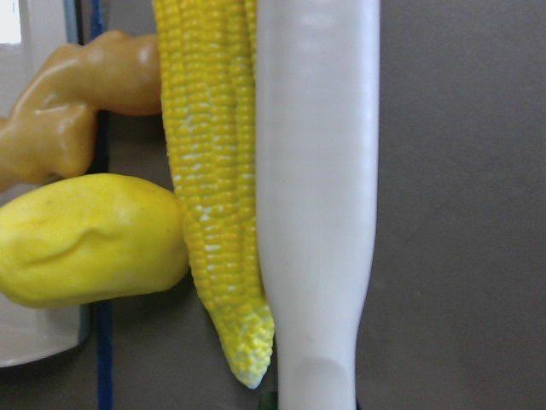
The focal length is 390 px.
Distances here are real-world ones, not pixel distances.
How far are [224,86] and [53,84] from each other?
0.309 feet

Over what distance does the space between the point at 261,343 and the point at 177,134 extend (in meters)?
0.087

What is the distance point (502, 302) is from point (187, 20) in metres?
0.166

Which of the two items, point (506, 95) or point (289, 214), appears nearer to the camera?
point (289, 214)

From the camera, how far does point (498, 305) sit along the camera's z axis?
0.537 ft

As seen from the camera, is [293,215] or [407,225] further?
[407,225]

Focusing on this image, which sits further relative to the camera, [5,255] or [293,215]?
[5,255]

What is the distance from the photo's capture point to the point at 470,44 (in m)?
0.167

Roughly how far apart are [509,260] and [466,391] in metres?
0.058

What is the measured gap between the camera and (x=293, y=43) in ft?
0.331

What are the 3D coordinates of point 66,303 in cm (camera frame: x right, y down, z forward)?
(-8.7, 4.2, 16.6)

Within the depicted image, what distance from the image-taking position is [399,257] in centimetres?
17.5

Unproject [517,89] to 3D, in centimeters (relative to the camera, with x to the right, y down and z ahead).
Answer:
(10.0, -4.7, 16.2)

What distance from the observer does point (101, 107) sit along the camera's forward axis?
0.600ft

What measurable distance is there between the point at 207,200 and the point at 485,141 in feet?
0.386

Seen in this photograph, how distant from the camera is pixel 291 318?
0.106m

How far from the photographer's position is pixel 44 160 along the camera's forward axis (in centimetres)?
18.0

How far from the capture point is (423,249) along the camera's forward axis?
172 mm

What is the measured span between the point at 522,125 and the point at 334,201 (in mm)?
110

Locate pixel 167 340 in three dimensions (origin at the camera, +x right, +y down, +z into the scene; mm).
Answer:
(-55, 71, 205)

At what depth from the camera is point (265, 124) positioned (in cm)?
10.7
